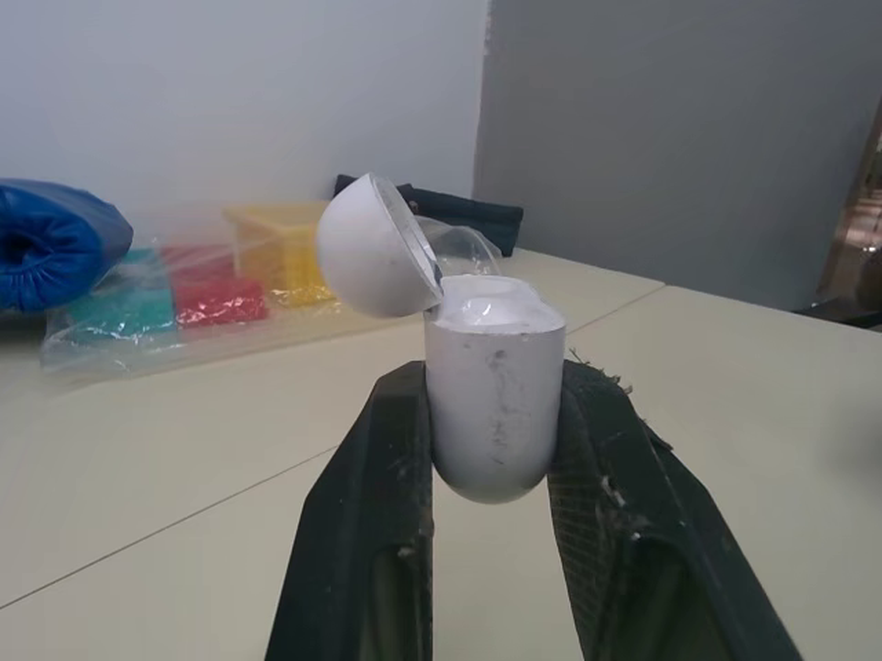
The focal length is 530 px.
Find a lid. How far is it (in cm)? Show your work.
Location: (378, 262)
Opposite edges: (339, 195), (406, 315)
Apparent size = sqrt((406 - 339)^2 + (315 - 195)^2) = 137 px
True size ≈ 2.0 cm
Depth = focal length * true size / apparent size = 530 * 2.0 / 137 = 7.7 cm
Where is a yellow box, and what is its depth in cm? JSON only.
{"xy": [295, 276], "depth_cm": 47.3}
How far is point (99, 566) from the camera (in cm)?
20.2
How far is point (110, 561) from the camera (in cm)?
20.5
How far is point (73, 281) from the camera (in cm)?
37.3
